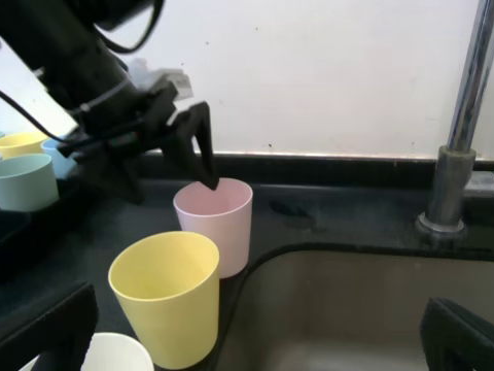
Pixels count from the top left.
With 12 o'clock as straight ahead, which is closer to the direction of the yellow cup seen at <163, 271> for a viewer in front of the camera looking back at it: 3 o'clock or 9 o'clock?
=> 3 o'clock
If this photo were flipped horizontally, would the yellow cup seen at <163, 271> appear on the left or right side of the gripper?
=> right
